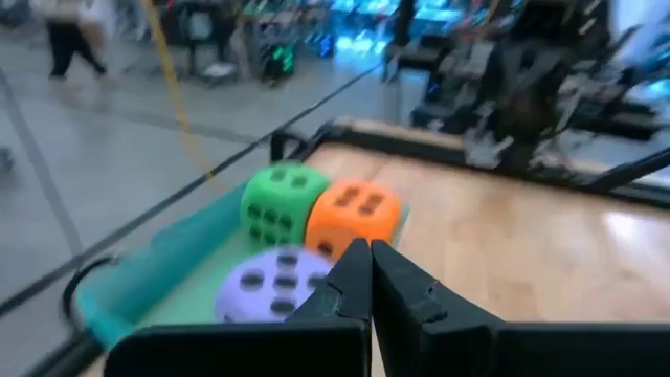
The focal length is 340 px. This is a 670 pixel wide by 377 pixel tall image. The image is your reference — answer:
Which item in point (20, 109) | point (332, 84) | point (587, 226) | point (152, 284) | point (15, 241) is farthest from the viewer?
point (332, 84)

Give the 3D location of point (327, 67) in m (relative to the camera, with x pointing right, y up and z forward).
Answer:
(-0.164, 1.915, 5.217)

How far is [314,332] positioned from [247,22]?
4592 millimetres

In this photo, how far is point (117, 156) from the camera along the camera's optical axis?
2.35 meters

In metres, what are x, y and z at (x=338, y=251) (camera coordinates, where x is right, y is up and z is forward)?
(0.001, -0.057, 0.321)

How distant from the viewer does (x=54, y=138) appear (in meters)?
2.52

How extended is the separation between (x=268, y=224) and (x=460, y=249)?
0.765 ft

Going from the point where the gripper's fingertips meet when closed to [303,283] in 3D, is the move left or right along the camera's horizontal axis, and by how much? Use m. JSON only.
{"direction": "left", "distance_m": 0.034}

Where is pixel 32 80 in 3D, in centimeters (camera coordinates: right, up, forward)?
(-333.3, 122.1, 366.9)

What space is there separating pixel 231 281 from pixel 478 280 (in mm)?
269

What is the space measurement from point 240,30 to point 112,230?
3.20m

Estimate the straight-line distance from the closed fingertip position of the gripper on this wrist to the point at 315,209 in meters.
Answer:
0.22

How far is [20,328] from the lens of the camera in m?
1.18

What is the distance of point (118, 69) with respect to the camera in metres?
4.37

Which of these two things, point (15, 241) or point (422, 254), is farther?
point (15, 241)

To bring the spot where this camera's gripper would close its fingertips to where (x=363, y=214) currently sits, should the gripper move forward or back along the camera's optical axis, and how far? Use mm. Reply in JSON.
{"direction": "forward", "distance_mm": 208}

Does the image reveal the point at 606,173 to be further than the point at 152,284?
Yes

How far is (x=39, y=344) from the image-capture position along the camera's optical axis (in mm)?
1134

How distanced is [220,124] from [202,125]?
0.15 meters

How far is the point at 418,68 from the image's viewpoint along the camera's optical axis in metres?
1.00

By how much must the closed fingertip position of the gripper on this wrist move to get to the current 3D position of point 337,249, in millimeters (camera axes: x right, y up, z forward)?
(-10, -35, 210)

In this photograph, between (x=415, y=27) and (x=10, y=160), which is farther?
(x=10, y=160)

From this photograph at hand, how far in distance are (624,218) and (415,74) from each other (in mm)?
675

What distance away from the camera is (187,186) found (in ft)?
6.82

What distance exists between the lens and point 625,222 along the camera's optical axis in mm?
500

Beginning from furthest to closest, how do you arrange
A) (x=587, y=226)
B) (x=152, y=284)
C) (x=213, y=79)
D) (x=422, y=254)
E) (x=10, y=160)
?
(x=213, y=79)
(x=10, y=160)
(x=587, y=226)
(x=422, y=254)
(x=152, y=284)

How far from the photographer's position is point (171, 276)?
1.015 ft
